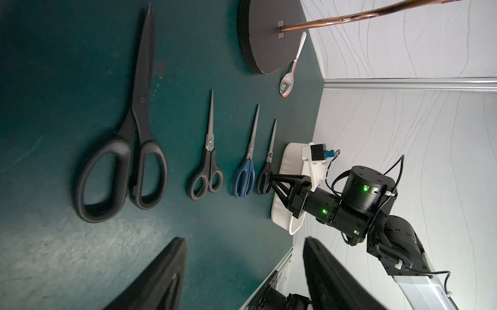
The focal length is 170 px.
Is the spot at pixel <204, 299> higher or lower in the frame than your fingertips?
The spot at pixel <204, 299> is lower in the frame.

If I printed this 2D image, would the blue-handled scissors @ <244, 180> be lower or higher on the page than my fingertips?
The blue-handled scissors @ <244, 180> is higher in the 2D image.

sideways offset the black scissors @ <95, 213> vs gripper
Should be 12.3 cm to the left.

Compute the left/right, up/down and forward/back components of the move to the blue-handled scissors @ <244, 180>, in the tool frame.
Shift 0.3 cm to the left, 10.4 cm down and 20.1 cm forward.

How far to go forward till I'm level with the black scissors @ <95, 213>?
That'd be 4.3 cm.

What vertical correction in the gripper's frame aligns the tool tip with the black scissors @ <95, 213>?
The up/down offset of the black scissors @ <95, 213> from the tool axis, in gripper coordinates, is 2.0 cm down.

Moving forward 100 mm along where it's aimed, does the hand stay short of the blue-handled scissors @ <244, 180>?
Yes.

